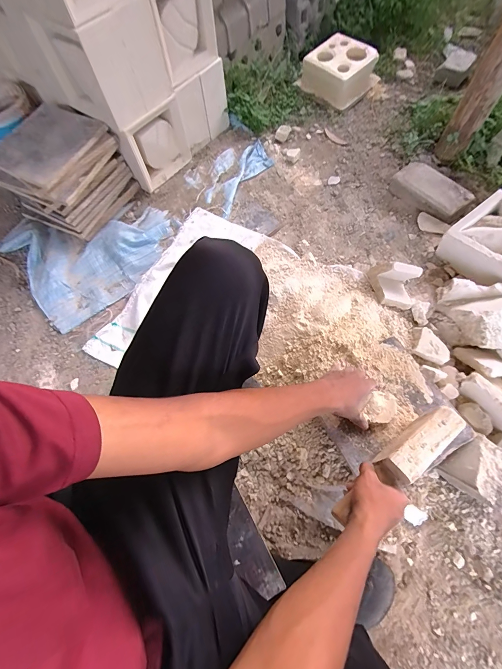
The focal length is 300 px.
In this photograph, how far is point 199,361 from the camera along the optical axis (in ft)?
1.103

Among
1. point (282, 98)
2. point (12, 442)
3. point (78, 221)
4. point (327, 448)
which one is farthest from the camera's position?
point (282, 98)

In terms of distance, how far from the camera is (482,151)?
0.915 metres

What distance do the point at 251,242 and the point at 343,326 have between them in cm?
39.4

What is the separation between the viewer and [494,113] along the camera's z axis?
0.901 m

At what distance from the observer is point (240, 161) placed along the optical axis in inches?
41.04

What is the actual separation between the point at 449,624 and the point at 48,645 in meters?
0.645

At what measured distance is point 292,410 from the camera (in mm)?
392

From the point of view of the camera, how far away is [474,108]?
832 mm

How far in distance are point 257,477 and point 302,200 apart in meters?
0.828

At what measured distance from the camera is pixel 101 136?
796mm

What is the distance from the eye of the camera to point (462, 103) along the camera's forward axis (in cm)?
84.7

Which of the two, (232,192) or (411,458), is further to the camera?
(232,192)

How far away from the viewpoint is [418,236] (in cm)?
85.2

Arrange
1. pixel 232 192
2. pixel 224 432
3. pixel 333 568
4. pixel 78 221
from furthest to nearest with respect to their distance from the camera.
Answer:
pixel 232 192
pixel 78 221
pixel 333 568
pixel 224 432

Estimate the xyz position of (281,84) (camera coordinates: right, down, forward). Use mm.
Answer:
(125, -1015, 1216)

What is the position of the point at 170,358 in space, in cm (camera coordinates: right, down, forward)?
(-8.9, 2.6, 33.0)

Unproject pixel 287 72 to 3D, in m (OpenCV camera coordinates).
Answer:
(0.151, -1.079, 1.234)

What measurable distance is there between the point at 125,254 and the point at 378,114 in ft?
3.539

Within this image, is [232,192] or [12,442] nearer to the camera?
[12,442]

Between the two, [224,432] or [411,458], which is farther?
[411,458]

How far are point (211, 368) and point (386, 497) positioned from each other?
33.2 cm

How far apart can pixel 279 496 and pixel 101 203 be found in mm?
919
